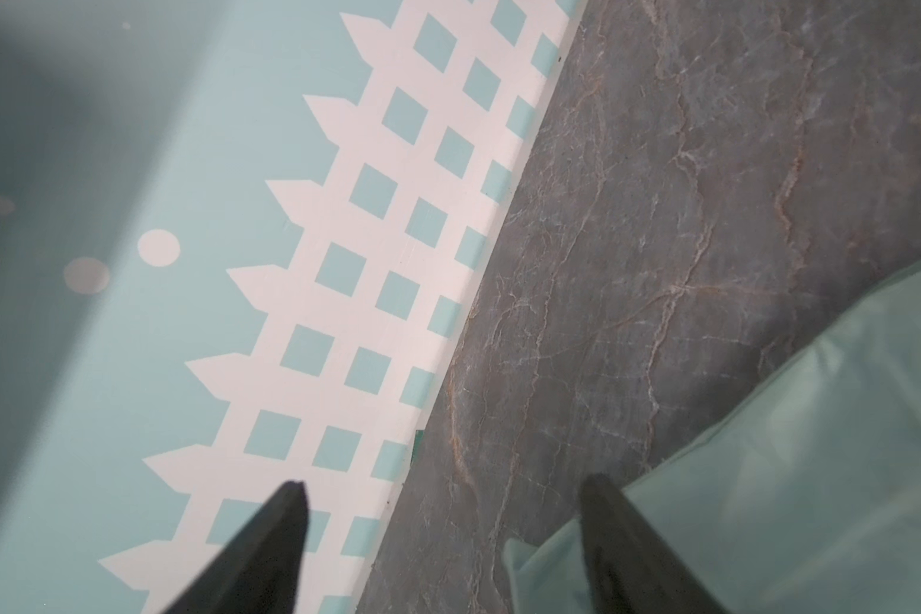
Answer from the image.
Robot self-check: advance 1cm in gripper direction; still short of the limp mint sleeve @ (818, 460)? Answer in JSON.

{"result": true}

For alignment with the limp mint sleeve @ (818, 460), is a rightward move of the end effector required? Answer in JSON.

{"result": true}

